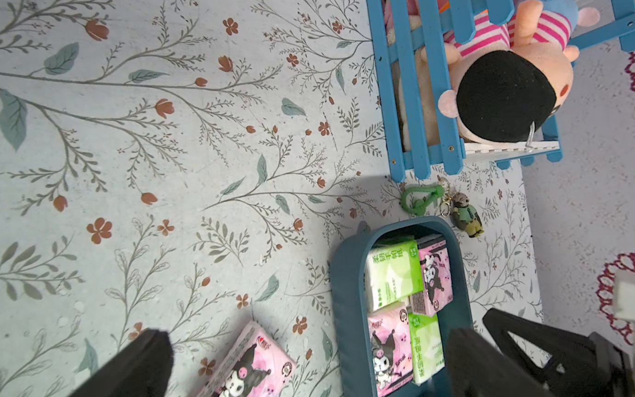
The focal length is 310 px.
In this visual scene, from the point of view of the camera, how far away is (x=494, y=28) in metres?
0.337

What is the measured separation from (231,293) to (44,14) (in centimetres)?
26.0

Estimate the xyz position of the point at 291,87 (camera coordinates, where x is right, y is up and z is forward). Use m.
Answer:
(-0.030, 0.121, 0.344)

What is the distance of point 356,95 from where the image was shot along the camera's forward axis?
39.8cm

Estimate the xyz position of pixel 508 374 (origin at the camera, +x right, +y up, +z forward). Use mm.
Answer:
(44, -38, 74)

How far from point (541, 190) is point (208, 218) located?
0.689 meters

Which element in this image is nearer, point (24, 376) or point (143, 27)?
point (24, 376)

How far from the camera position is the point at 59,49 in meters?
0.230

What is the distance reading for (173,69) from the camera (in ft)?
0.903

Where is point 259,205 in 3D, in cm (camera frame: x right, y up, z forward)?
(-5.9, -0.5, 31.3)

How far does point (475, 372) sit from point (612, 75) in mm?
742

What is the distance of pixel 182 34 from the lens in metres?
0.282

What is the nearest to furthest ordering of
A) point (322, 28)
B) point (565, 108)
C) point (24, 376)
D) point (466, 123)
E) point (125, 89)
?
point (24, 376) → point (125, 89) → point (466, 123) → point (322, 28) → point (565, 108)

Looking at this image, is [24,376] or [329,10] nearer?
[24,376]

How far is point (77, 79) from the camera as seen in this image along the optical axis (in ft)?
0.774

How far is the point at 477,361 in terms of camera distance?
80 mm

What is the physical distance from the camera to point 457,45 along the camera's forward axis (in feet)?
1.144

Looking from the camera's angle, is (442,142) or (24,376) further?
(442,142)

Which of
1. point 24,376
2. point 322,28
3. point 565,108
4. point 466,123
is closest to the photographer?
point 24,376

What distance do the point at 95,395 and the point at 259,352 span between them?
0.738 feet

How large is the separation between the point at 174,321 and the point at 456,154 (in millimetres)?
319

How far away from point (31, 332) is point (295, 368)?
21.6 cm

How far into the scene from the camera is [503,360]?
0.254 feet
